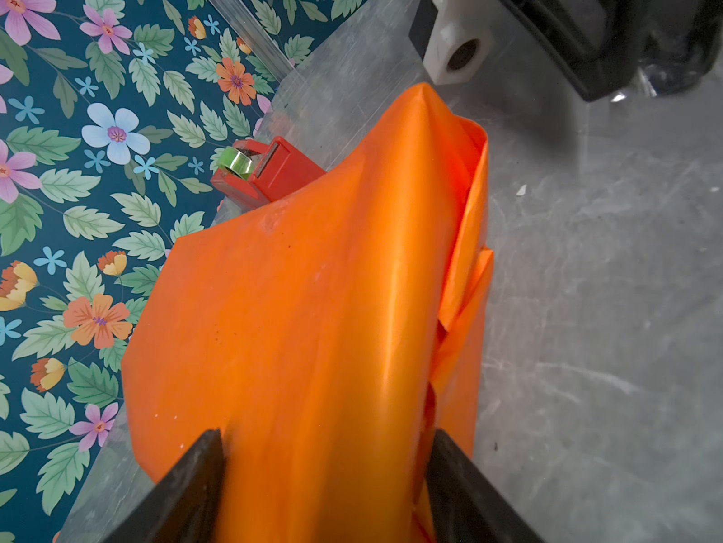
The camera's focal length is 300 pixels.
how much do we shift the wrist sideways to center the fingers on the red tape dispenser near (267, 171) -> left 46 millimetres
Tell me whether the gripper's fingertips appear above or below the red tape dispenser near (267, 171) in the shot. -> below
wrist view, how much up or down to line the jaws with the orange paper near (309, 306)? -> up 34 millimetres
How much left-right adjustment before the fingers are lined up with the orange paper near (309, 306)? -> left 5 millimetres
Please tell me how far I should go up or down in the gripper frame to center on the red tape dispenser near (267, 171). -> up 47 millimetres
